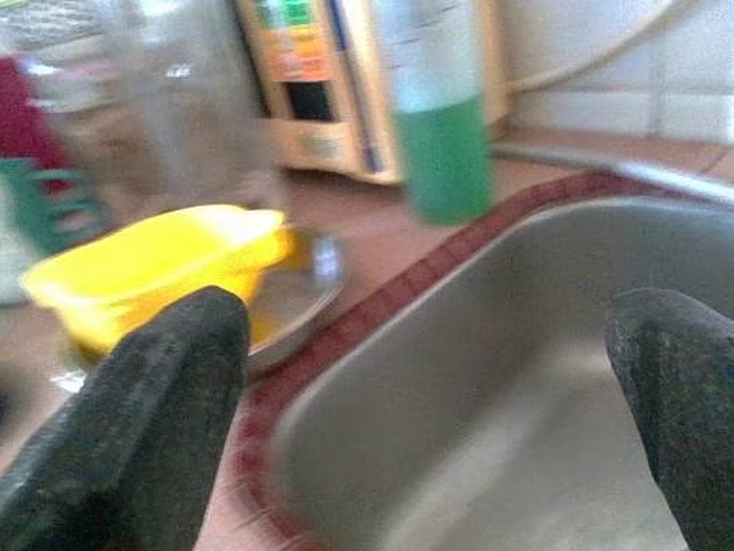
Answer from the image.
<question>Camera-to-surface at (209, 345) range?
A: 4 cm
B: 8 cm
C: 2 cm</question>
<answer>B</answer>
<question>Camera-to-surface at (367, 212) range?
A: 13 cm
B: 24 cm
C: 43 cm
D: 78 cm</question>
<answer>C</answer>
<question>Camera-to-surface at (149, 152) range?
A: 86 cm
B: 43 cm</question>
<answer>B</answer>
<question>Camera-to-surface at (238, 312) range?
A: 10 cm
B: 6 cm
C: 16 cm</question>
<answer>A</answer>
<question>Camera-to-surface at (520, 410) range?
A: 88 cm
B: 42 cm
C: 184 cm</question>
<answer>B</answer>
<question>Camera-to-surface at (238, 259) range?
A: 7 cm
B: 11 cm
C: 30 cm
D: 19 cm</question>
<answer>C</answer>
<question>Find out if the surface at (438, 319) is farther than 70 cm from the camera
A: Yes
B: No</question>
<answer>B</answer>
